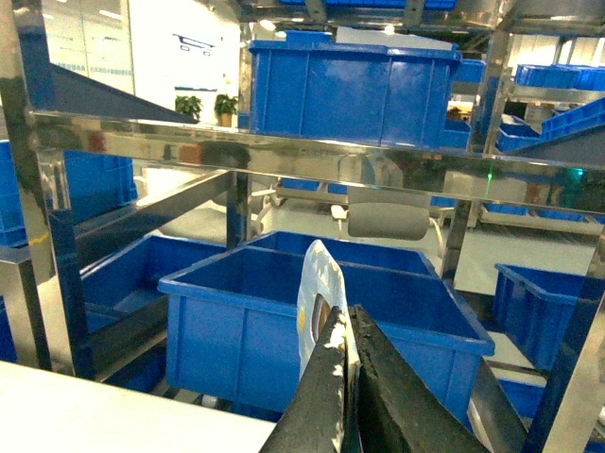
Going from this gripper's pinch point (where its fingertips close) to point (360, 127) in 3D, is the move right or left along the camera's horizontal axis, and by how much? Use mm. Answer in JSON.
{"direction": "right", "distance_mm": 71}

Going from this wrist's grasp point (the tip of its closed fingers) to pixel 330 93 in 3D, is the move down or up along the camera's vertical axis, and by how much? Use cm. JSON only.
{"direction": "up", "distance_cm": 26.4}

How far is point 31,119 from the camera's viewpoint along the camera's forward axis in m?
0.41

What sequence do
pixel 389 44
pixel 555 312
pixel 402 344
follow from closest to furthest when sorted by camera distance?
1. pixel 402 344
2. pixel 389 44
3. pixel 555 312

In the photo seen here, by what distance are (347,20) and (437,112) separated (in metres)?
0.51

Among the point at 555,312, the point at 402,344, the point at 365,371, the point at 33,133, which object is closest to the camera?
the point at 365,371

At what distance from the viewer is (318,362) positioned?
0.07m

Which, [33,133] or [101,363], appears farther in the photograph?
[101,363]

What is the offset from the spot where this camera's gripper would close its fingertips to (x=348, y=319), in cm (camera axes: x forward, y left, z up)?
(-1.1, 0.1, 0.3)

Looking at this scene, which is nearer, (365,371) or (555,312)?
(365,371)

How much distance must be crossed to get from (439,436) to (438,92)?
2.091 feet

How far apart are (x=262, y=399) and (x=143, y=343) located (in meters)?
0.32

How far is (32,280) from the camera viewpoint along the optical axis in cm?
51.5

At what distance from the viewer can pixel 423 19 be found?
91.7cm

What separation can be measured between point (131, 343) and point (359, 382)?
74.1 cm

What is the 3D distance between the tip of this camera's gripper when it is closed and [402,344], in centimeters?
44.0

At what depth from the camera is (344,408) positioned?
0.264 feet

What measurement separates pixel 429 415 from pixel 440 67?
0.64 m

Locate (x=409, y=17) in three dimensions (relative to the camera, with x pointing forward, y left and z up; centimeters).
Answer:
(89.1, -22.5, 51.6)

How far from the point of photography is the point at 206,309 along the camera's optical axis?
548 mm

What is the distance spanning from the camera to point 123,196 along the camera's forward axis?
0.79 m

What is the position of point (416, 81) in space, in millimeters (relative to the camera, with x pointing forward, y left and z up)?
(613, -165, 250)

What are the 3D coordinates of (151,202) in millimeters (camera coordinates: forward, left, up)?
(799, 342, 70)

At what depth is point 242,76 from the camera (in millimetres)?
1042

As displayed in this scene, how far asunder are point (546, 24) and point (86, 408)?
3.764ft

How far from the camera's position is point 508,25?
2.914 ft
